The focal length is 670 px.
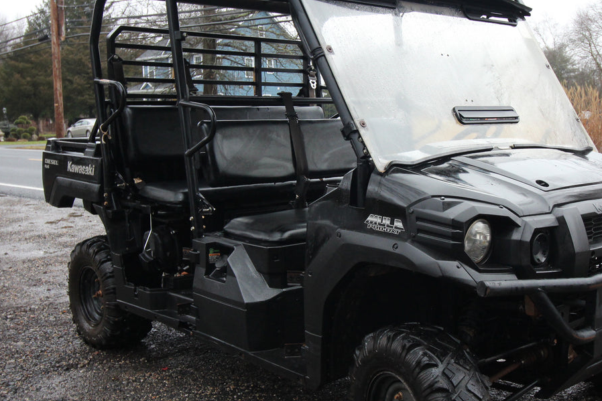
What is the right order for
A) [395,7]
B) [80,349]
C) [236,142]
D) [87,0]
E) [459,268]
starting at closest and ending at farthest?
[459,268] → [395,7] → [236,142] → [80,349] → [87,0]

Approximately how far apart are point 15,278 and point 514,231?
5792 mm

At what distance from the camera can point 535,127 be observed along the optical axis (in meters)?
3.36

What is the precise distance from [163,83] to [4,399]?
2.22m

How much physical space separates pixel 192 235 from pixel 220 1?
1614mm

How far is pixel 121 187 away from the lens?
4.39 m

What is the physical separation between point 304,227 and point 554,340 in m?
1.30

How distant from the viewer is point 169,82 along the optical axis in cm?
468

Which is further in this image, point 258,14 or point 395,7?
point 258,14

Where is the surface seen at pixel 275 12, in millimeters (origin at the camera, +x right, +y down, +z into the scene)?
(-169, -1265, 4567)

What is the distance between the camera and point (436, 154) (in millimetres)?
2794

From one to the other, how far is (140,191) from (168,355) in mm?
1141

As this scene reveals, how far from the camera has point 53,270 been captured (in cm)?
717

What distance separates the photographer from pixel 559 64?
3224 centimetres

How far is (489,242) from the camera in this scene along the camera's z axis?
241 centimetres

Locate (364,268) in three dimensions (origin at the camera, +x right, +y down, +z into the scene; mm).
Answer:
(270, 287, 2840)

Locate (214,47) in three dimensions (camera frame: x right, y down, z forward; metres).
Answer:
(-0.69, -1.24, 5.53)

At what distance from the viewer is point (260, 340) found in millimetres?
3264

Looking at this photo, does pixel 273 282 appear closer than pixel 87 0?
Yes

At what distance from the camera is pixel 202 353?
180 inches

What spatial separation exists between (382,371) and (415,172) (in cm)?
82

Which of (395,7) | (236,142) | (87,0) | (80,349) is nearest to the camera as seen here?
(395,7)
